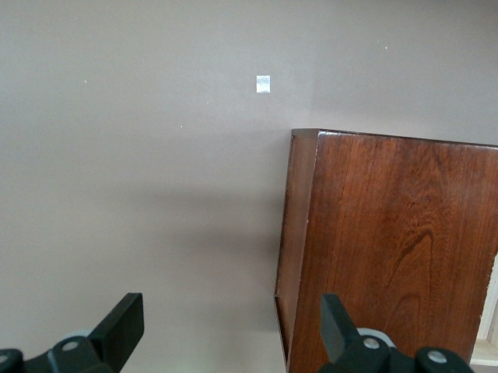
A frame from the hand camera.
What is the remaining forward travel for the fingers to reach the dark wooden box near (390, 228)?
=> 21.4 centimetres
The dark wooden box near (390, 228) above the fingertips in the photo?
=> yes
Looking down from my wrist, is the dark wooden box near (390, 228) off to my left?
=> no
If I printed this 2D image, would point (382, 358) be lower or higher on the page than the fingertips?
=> lower
